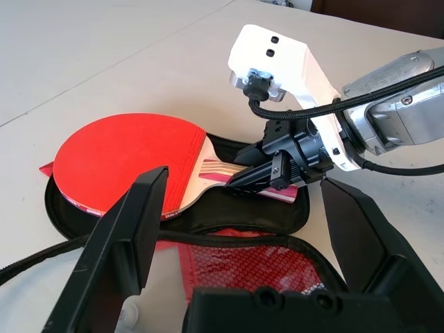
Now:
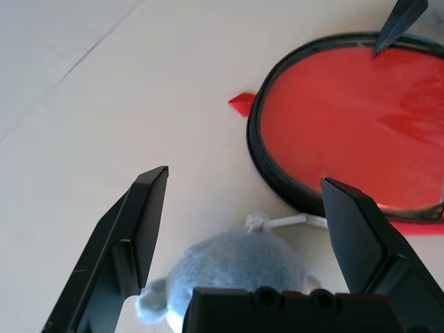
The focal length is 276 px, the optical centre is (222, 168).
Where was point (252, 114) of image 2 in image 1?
hidden
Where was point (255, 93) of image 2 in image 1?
hidden
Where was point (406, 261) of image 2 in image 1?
on the gripper
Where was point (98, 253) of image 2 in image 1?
on the gripper
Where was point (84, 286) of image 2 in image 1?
on the gripper
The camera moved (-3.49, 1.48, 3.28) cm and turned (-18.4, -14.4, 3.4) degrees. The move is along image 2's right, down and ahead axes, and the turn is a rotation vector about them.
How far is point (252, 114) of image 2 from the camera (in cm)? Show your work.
Same point in image 1: hidden, so can't triangulate
Depth by eye: about 25.1 cm
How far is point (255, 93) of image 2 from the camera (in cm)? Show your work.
Same point in image 1: hidden, so can't triangulate
Depth by eye: about 26.9 cm
